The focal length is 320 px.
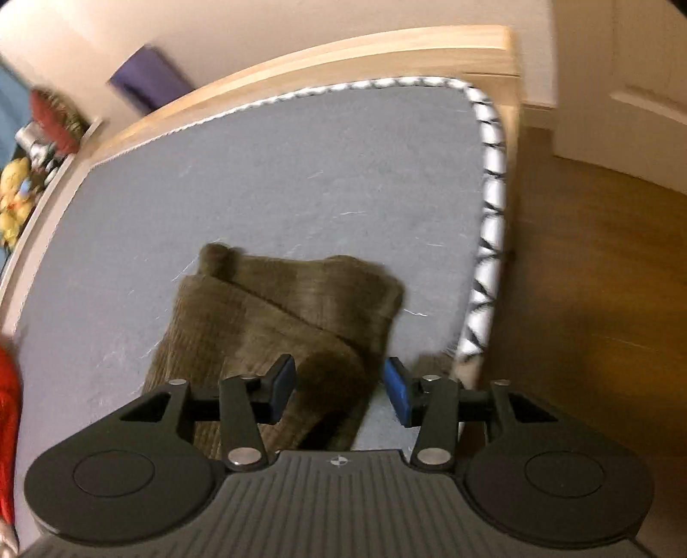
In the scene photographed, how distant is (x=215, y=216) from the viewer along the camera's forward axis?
33.4 cm

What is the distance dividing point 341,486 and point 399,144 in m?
0.27

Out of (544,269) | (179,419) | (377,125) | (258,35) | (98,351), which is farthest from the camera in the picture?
(258,35)

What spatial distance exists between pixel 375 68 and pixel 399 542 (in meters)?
0.39

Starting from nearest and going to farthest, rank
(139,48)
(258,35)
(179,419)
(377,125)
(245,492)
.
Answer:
(245,492) → (179,419) → (377,125) → (258,35) → (139,48)

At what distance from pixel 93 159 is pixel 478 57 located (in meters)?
1.45

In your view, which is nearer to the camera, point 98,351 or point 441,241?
point 441,241

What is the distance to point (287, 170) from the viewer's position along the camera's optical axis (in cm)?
31.0

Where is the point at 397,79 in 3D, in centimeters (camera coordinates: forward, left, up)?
(29.9, -6.1, 23.1)

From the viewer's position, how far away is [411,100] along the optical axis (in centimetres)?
27.8

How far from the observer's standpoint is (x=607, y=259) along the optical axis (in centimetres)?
51.6

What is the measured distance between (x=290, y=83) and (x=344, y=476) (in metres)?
0.46

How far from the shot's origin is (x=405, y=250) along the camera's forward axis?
0.707 ft

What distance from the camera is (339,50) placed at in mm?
318

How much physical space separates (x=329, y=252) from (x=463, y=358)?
0.13 m

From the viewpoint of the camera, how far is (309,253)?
25.0 cm

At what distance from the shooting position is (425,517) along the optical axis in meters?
0.04

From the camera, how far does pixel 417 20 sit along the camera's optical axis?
1.681 feet

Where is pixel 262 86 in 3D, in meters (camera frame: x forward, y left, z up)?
(0.397, 0.116, 0.297)

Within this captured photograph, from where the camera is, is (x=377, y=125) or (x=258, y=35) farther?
(x=258, y=35)

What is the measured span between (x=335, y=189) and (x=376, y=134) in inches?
2.81

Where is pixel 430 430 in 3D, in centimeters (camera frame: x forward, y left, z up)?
(6.7, -2.0, -3.3)

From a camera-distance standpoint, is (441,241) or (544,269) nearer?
(441,241)
